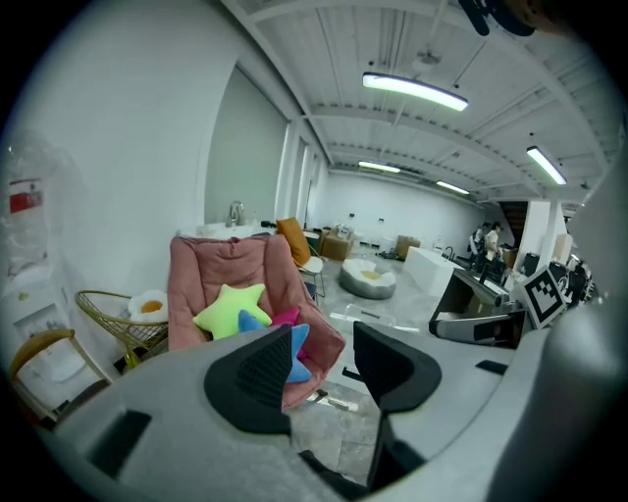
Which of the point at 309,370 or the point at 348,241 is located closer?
the point at 309,370

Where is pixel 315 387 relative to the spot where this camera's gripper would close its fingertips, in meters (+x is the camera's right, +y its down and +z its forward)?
(-0.025, 0.483, 0.360)

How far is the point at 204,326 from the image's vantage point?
47.3cm

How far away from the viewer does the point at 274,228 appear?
5.147 feet

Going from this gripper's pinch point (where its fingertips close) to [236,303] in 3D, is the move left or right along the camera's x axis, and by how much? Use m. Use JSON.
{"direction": "left", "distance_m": 0.347}

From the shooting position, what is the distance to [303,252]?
4.882 ft

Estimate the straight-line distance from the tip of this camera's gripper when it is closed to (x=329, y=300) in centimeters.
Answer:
174.8

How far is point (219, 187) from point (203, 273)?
1033 mm

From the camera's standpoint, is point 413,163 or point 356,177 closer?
point 413,163

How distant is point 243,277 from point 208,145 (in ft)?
3.594

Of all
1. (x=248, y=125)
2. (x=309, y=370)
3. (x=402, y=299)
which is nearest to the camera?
(x=309, y=370)

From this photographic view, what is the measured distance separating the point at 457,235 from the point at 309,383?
6.652 meters

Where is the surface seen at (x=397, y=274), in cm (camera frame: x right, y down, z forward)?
(170.6, 45.9, 301.1)

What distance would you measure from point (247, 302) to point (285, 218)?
2.205 metres

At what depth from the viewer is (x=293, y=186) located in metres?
2.881

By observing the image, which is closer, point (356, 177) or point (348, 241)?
point (348, 241)

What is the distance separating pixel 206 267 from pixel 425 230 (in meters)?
6.073

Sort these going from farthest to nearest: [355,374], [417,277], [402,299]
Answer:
[417,277] → [402,299] → [355,374]

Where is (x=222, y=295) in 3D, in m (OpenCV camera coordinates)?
(-0.419, 0.184, 0.560)

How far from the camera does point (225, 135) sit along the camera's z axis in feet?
3.467

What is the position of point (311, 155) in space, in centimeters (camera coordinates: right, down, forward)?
(-19.2, -231.5, 313.5)

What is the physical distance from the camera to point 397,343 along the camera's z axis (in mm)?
65

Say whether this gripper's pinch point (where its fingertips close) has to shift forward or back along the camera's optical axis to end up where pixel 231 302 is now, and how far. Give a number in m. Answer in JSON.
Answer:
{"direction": "forward", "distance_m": 0.429}

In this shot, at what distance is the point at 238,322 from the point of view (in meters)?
0.427

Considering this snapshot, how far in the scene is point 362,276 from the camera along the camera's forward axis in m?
2.055

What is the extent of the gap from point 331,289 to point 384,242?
12.628ft

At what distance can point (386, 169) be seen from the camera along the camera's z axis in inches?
145.96
